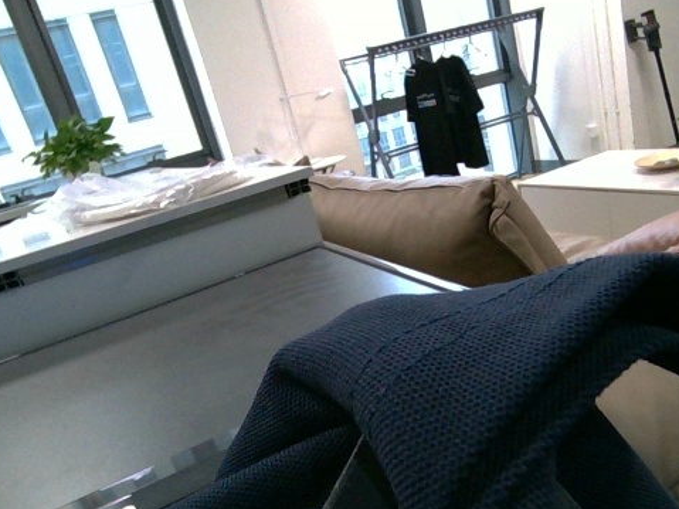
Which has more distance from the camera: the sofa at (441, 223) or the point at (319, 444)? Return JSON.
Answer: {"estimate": "sofa at (441, 223)"}
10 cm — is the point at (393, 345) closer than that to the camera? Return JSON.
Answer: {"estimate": true}
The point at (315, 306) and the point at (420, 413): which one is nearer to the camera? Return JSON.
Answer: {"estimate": "point at (420, 413)"}
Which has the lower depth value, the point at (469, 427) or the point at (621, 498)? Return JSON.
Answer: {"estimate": "point at (469, 427)"}
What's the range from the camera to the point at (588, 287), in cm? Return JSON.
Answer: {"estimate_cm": 7.3}
